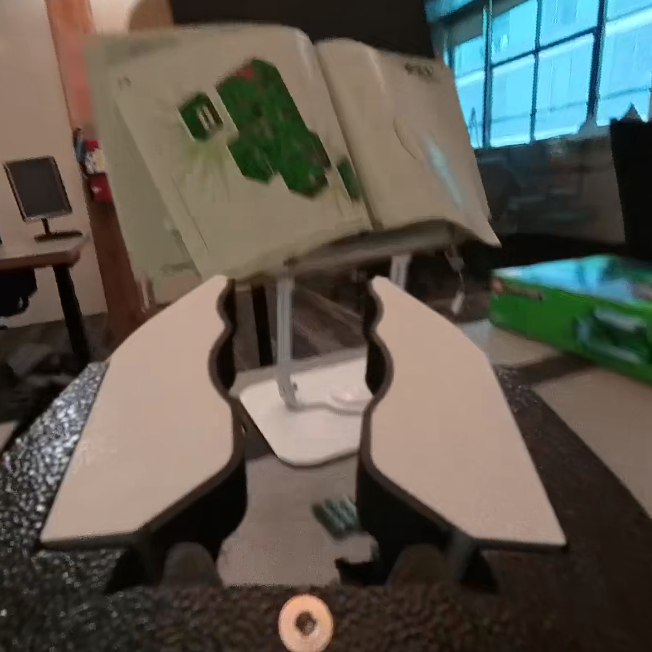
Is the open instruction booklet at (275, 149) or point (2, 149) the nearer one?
open instruction booklet at (275, 149)
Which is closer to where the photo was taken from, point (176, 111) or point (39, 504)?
point (39, 504)
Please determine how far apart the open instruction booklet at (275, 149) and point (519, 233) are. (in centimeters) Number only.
367.4
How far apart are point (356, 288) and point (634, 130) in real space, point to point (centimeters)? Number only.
244.6
